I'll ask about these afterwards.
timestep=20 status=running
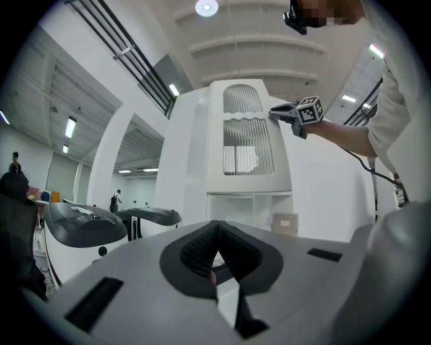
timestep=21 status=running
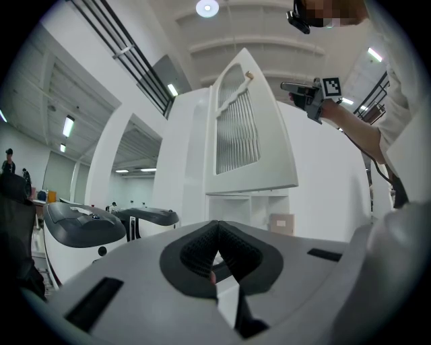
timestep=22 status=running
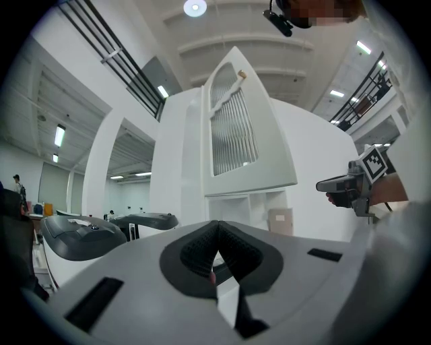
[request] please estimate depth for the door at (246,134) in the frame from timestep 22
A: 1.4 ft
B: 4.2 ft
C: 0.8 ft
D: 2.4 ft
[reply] C
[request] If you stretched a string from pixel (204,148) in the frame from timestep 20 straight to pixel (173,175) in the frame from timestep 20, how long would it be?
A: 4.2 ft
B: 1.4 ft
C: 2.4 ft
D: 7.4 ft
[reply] A
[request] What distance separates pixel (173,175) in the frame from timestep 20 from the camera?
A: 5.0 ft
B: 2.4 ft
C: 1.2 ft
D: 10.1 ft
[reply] A
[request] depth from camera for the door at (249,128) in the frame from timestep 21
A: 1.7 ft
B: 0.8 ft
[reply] B
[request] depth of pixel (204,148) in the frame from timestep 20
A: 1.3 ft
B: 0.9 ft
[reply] A
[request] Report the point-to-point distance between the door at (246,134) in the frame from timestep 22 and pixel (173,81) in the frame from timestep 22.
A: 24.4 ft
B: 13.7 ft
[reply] B
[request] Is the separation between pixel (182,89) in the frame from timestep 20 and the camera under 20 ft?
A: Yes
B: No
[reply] A
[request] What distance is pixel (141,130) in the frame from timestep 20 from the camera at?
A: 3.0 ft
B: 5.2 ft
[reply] B
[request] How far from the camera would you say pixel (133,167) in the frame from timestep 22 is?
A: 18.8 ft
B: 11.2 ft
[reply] B
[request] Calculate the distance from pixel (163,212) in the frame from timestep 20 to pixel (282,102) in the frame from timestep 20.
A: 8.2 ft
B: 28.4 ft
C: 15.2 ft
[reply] A
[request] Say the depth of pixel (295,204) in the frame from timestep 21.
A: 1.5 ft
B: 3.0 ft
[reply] B
